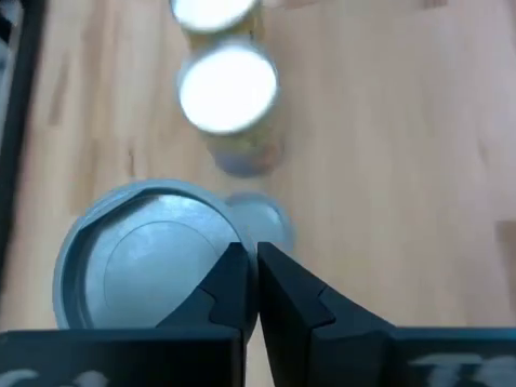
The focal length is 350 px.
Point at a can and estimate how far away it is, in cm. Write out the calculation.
Pixel: (228, 87)
Opposite edges: (183, 112), (275, 104)
Size in pixels = √((275 - 183)² + (112 - 104)²) = 92 px
Real size ≈ 5.8 cm
Depth = focal length × real size / size in pixels = 350 × 5.8 / 92 = 22.1 cm
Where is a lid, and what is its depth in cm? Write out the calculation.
Pixel: (148, 239)
Opposite edges: (54, 303), (226, 205)
Size in pixels = √((226 - 54)² + (303 - 205)²) = 198 px
Real size ≈ 6.4 cm
Depth = focal length × real size / size in pixels = 350 × 6.4 / 198 = 11.3 cm
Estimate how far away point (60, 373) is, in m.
0.037
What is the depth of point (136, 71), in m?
0.416
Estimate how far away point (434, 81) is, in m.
0.339
